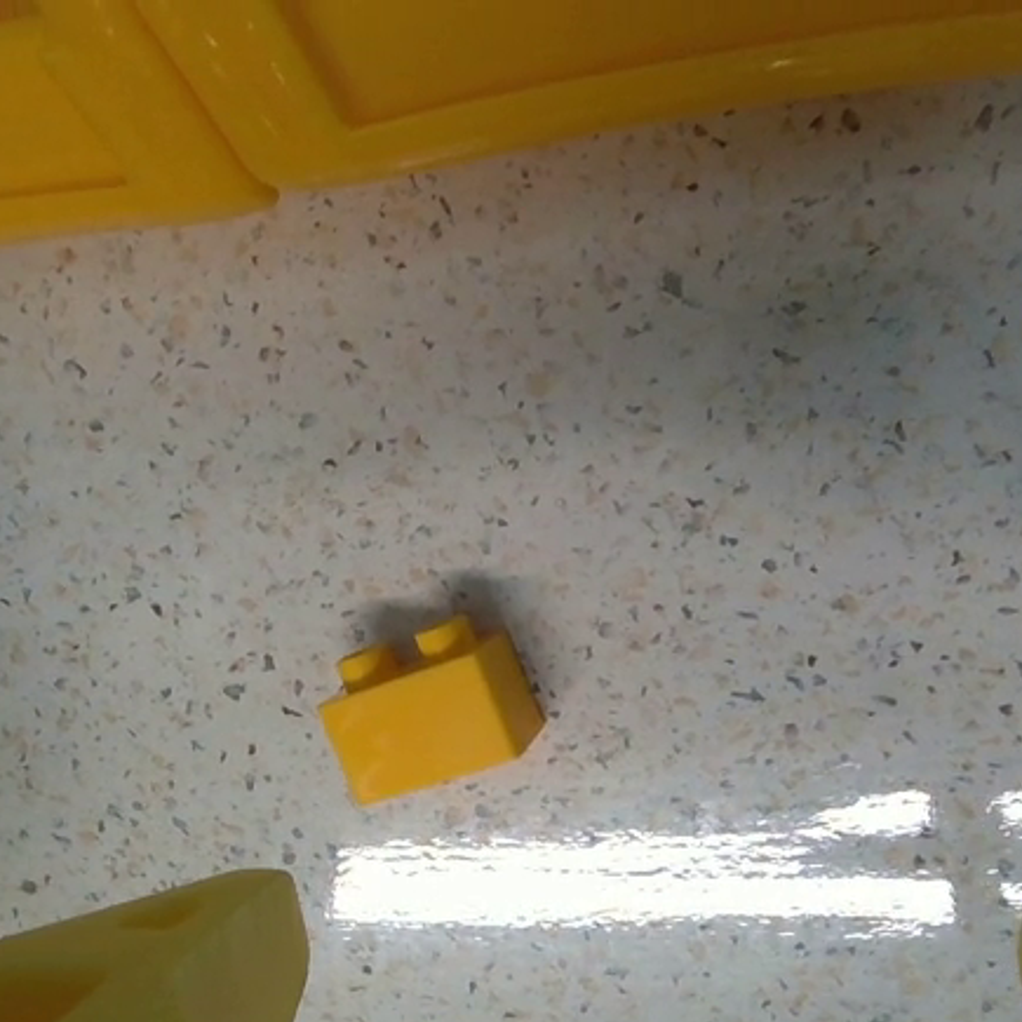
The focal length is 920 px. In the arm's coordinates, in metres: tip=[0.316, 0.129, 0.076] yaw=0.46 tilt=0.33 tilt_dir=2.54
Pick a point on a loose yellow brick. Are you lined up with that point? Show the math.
Loose yellow brick: pixel (428, 710)
Where the gripper would land: (723, 710)
Error right in the picture ~ -0.047 m
Error up in the picture ~ 0.002 m
Picture right, in the arm's axes = (cos(yaw), sin(yaw)) = (cos(0.46), sin(0.46)) = (0.896, 0.444)
Picture up, in the arm's axes = (-sin(yaw), cos(yaw)) = (-0.444, 0.896)
Move = error right * picture right + error up * picture up = -0.047 * (0.896, 0.444) + 0.002 * (-0.444, 0.896) = (-0.043, -0.019) m
New position = tip + move = (0.316, 0.129) + (-0.043, -0.019) = (0.273, 0.110) m
Distance to move = sqrt((-0.043)**2 + (-0.019)**2) = 0.047 m
Lined up (within 0.02 m)? 0.047 >= 0.02, so no
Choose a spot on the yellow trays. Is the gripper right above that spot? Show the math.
Yellow trays: pixel (715, 74)
Where the gripper would land: (723, 710)
Error right in the picture ~ 0.003 m
Error up in the picture ~ 0.088 m
Picture right, in the arm's axes = (cos(yaw), sin(yaw)) = (cos(0.46), sin(0.46)) = (0.896, 0.444)
Picture up, in the arm's axes = (-sin(yaw), cos(yaw)) = (-0.444, 0.896)
Move = error right * picture right + error up * picture up = 0.003 * (0.896, 0.444) + 0.088 * (-0.444, 0.896) = (-0.036, 0.080) m
New position = tip + move = (0.316, 0.129) + (-0.036, 0.080) = (0.280, 0.209) m
Distance to move = sqrt((-0.036)**2 + 0.080**2) = 0.088 m
Lined up (within 0.02 m)? 0.088 >= 0.02, so no
